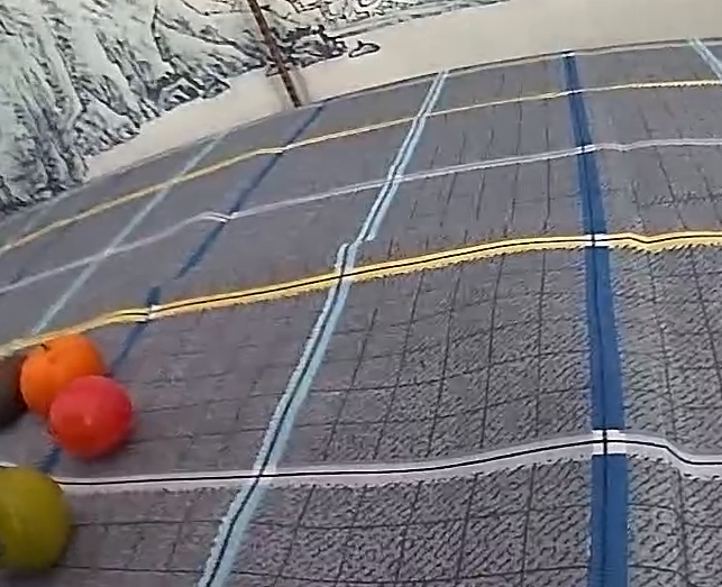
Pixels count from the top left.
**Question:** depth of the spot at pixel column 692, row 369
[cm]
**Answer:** I'd estimate 18.4 cm.

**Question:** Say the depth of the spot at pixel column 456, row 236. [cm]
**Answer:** That's 29.5 cm.

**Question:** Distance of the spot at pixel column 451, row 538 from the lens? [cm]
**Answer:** I'd say 15.9 cm.

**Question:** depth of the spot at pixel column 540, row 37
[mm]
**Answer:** 631 mm or so.

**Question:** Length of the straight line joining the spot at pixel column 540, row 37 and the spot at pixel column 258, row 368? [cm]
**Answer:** My estimate is 51.7 cm.

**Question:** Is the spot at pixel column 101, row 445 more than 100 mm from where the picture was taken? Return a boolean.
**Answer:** true

